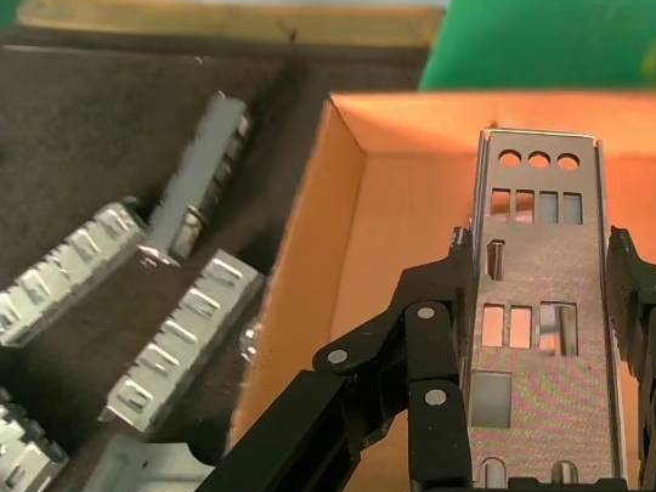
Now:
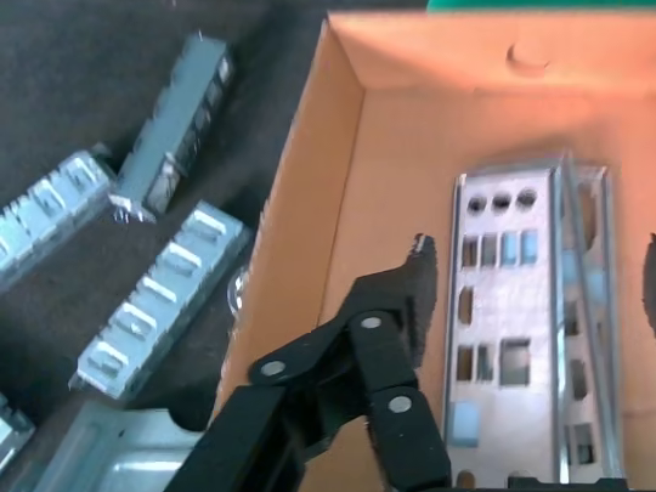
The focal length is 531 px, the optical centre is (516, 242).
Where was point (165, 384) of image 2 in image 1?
[185, 419]
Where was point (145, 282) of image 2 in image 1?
[168, 324]
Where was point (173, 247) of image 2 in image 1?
[194, 291]
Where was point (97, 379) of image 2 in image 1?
[125, 413]
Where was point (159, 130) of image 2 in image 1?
[184, 183]
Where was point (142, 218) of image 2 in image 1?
[167, 263]
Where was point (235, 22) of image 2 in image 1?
[253, 78]
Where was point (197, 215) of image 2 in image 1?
[216, 262]
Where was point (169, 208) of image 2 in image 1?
[192, 254]
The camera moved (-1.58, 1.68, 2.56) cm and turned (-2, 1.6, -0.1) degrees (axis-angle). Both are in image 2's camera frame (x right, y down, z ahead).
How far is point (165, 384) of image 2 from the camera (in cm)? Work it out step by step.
In image 1: (185, 419)
Lens distortion: small
Without the rotation = (185, 419) rotated by (2, -1.6, 0.1) degrees = (168, 401)
Parallax in y = 401 - 384 = 17 px
Pixels from centre = 401 - 242 = 159 px
Depth = (focal length * move down - pixels from centre * move ahead) / parallax = (531 * 1.68 - 159 * 2.56) / 17 = (892.08 - 407.04) / 17 = 485.04 / 17 = 28.5 cm
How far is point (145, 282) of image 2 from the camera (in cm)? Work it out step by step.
In image 1: (168, 324)
Lens distortion: small
Without the rotation = (168, 324) rotated by (2, -1.6, 0.1) degrees = (148, 306)
Parallax in y = 306 - 282 = 24 px
Pixels from centre = 306 - 242 = 64 px
Depth = (focal length * move down - pixels from centre * move ahead) / parallax = (531 * 1.68 - 64 * 2.56) / 24 = (892.08 - 163.84) / 24 = 728.24 / 24 = 30.3 cm
